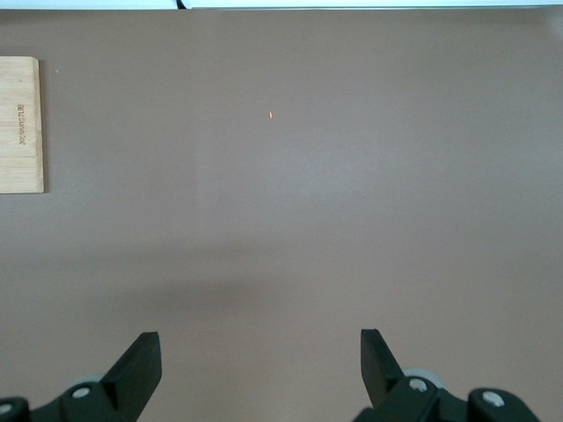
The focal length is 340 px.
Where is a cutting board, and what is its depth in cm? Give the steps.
Location: (20, 105)
Edge pixels: (21, 57), (21, 192)
Size in the image = 192 - 57 = 135 px
True size ≈ 23.6 cm
Distance = focal length × true size / size in the image = 340 × 23.6 / 135 = 59.4 cm
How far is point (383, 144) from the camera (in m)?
0.634
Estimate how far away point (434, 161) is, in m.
0.638
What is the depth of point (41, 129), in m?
0.608
